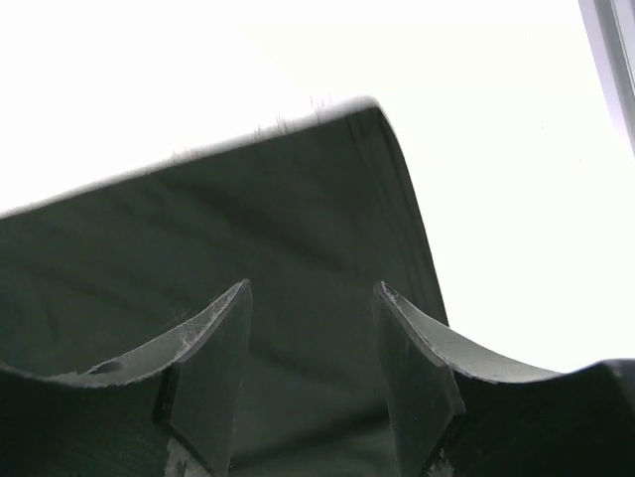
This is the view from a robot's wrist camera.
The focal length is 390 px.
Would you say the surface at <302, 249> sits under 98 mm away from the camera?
Nope
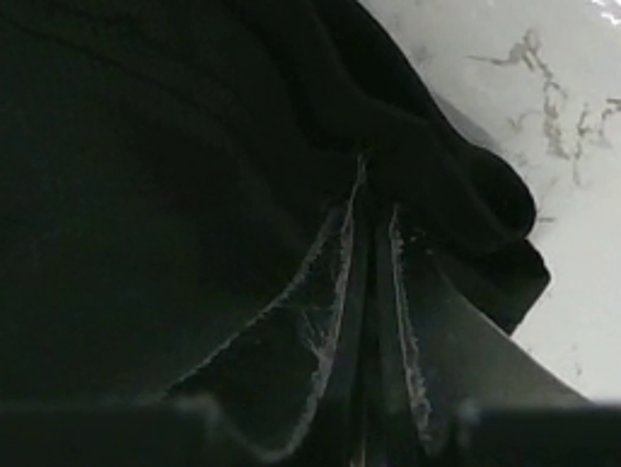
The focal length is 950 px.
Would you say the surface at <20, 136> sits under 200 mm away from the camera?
Yep
